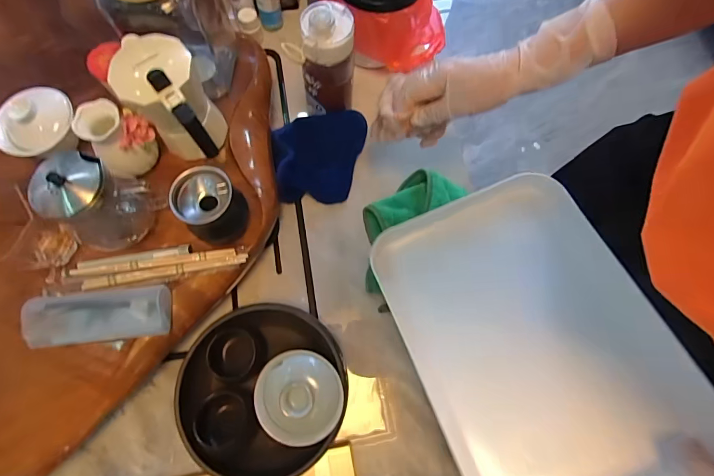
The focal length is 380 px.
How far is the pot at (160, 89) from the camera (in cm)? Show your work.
Edge pixels: (120, 42), (224, 144)
Actual size ≈ 16.8 cm
Apparent size = sqrt((224 - 120)^2 + (144 - 42)^2) = 146 px
Distance from the camera = focal length * actual size / apparent size = 380 * 16.8 / 146 = 43.7 cm
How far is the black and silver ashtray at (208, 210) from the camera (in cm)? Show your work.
Edge pixels: (182, 172), (237, 240)
Actual size ≈ 10.0 cm
Apparent size = sqrt((237 - 182)^2 + (240 - 172)^2) = 87 px
Distance from the camera = focal length * actual size / apparent size = 380 * 10.0 / 87 = 43.7 cm
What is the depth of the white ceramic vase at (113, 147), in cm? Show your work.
Edge pixels: (84, 102), (147, 172)
Actual size ≈ 11.4 cm
Apparent size = sqrt((147 - 84)^2 + (172 - 102)^2) = 94 px
Distance from the camera = focal length * actual size / apparent size = 380 * 11.4 / 94 = 46.1 cm
